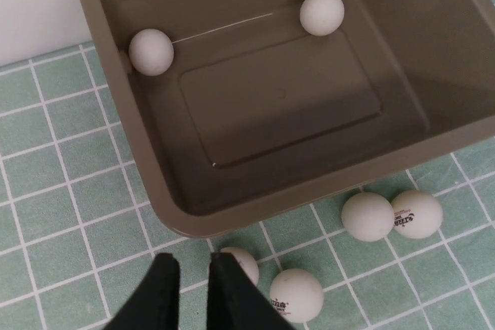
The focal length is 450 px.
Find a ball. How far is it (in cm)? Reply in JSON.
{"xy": [296, 287], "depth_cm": 33.6}
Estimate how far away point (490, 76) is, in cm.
35.8
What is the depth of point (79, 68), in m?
0.42
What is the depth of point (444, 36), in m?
0.39
